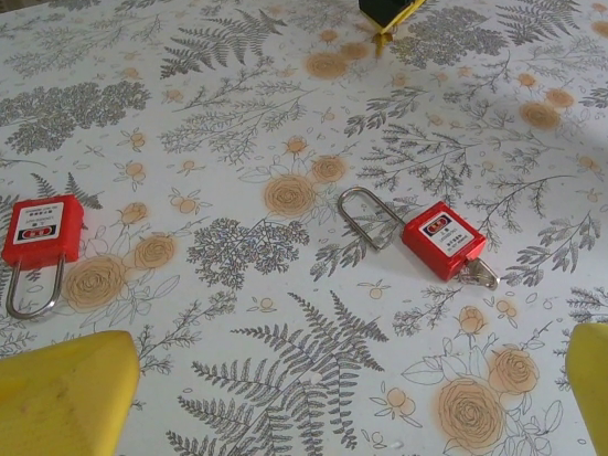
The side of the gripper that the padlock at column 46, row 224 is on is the left.
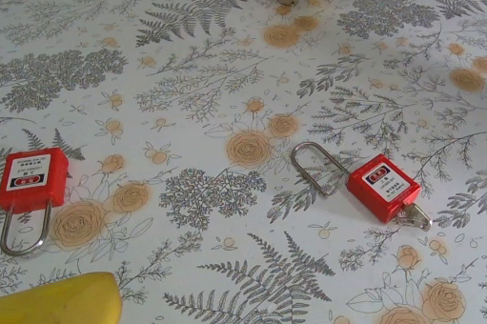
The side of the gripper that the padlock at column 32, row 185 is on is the left.
